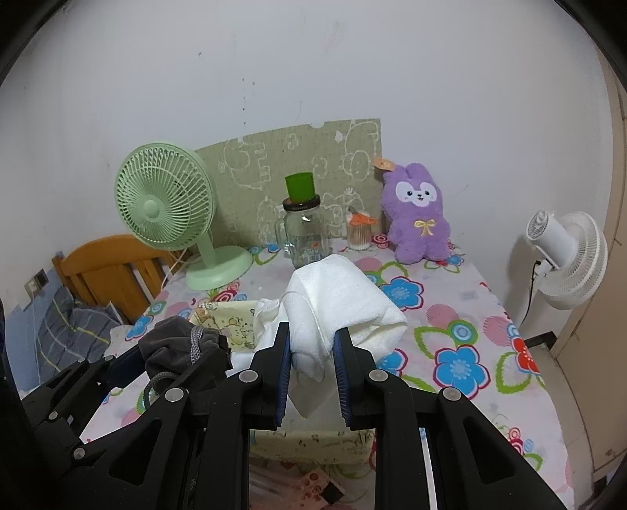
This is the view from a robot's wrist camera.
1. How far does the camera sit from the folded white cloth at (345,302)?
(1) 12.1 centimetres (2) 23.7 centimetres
1
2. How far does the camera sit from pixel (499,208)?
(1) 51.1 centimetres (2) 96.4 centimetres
1
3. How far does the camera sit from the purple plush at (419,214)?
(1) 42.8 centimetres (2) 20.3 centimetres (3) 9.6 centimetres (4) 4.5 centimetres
1
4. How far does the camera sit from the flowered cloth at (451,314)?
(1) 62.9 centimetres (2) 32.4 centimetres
2
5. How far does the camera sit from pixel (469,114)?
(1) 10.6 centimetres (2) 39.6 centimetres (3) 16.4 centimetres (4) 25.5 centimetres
2
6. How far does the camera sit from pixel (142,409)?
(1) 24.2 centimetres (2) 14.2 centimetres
1
